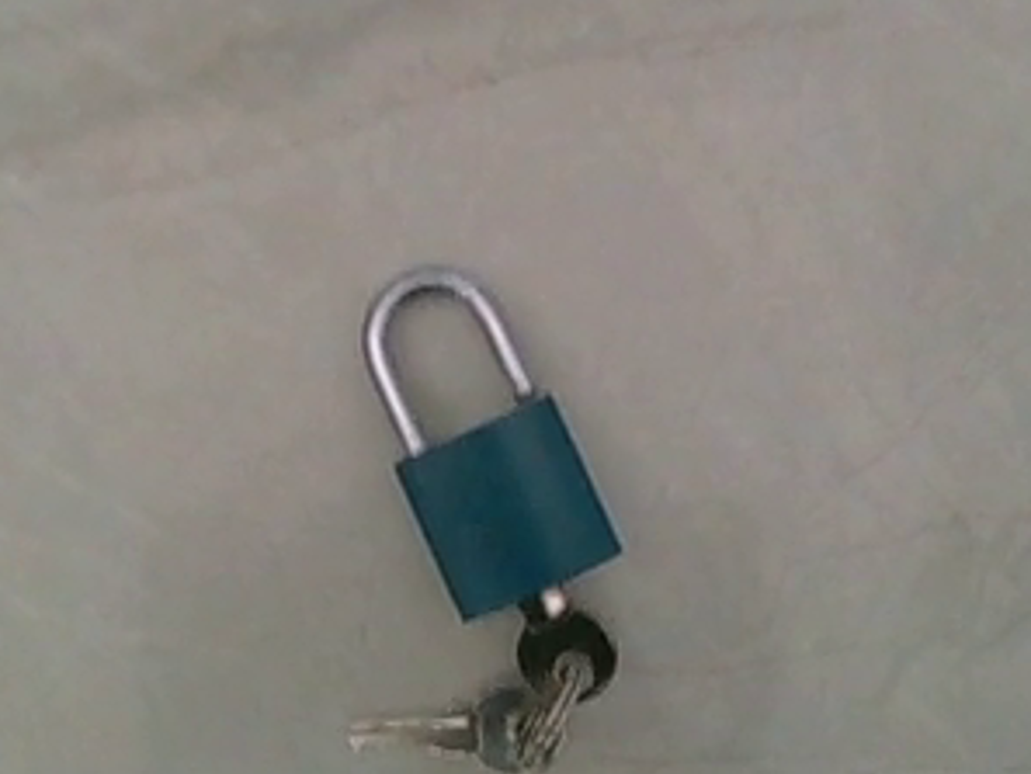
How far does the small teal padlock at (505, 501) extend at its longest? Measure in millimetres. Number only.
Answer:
53
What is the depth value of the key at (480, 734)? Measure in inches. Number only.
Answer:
8
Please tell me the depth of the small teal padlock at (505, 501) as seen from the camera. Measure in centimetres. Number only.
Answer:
19
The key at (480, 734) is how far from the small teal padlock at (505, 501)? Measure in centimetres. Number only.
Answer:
3
